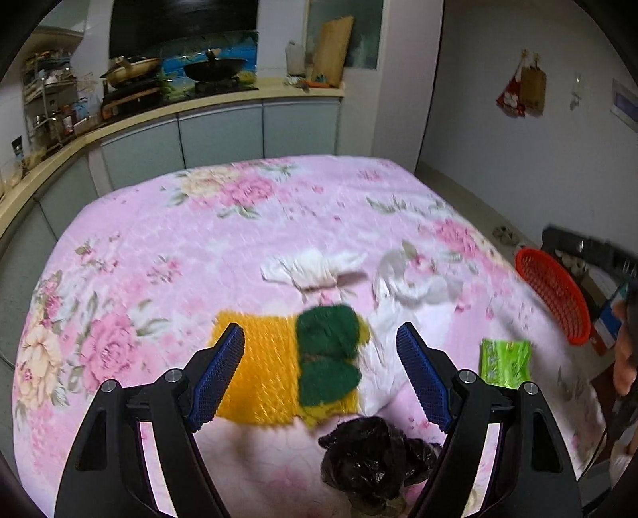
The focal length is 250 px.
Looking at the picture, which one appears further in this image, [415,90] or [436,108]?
[436,108]

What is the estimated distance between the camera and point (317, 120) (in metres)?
1.018

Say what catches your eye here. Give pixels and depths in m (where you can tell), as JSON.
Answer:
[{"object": "crumpled black plastic bag", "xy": [371, 458], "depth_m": 0.097}, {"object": "yellow sponge cloth", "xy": [259, 370], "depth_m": 0.144}, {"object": "tabletop", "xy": [191, 239], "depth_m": 0.253}, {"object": "green snack wrapper", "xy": [504, 362], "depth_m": 0.144}, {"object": "red basket", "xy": [554, 294]}]

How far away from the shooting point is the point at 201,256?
0.780 feet

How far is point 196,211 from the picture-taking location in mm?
289

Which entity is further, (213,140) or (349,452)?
(213,140)

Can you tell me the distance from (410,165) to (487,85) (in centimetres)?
134.9

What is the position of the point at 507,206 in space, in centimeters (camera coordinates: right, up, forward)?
(159.0, 49.2, 157.2)

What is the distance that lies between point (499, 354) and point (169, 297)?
29.2 cm

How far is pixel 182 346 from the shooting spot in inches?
6.57

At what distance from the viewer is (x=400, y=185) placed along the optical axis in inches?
15.28

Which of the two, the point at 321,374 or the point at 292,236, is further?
the point at 292,236

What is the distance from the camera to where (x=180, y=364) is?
15.6 centimetres

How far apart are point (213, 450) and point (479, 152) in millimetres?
2385

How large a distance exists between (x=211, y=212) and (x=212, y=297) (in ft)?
0.443

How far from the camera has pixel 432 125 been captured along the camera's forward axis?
77.10 inches

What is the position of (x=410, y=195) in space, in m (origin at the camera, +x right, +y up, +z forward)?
(0.146, 0.109, 0.360)

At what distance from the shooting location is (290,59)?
1102 mm
